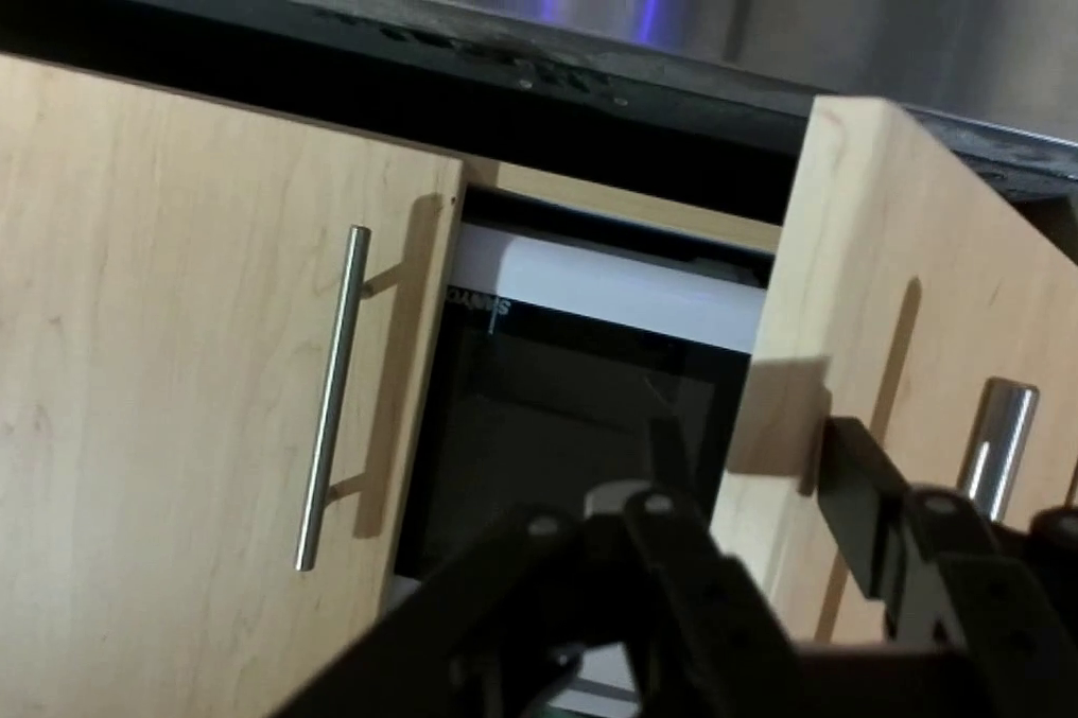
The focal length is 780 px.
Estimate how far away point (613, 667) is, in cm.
52.2
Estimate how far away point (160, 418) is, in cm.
47.0
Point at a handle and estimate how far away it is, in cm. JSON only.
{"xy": [358, 245], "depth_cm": 42.8}
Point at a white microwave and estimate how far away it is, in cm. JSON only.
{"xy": [603, 311], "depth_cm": 49.3}
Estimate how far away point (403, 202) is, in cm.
45.5
